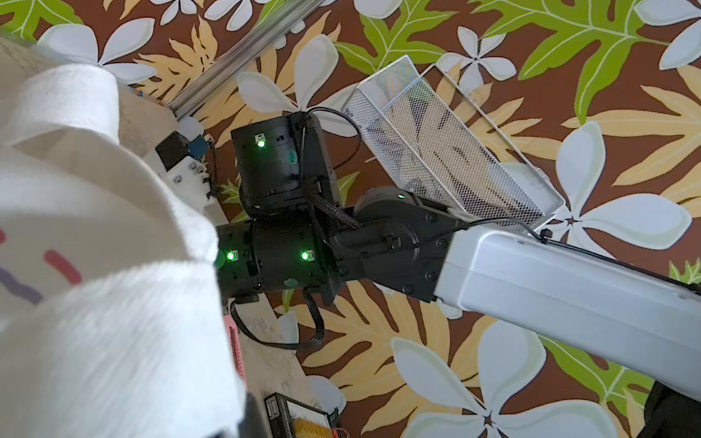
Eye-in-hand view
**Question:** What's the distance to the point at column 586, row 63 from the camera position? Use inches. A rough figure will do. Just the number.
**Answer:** 29

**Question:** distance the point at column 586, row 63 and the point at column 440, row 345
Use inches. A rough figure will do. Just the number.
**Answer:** 17

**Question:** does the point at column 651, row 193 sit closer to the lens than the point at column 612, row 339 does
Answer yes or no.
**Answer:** no

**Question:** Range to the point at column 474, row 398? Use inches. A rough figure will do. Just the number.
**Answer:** 29

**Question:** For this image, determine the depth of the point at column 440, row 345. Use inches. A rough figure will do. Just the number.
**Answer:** 30

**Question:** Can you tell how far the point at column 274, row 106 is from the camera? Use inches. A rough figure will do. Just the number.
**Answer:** 32

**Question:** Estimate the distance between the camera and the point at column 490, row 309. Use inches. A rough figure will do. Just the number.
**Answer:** 13

